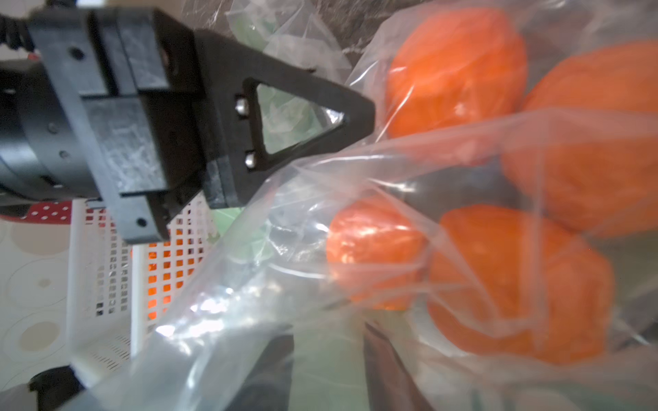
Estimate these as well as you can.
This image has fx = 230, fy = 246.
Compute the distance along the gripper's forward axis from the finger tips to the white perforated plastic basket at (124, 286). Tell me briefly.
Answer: 21.2 cm ahead.
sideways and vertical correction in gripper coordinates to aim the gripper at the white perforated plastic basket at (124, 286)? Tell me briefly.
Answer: Go 33.3 cm left and 18.9 cm down.
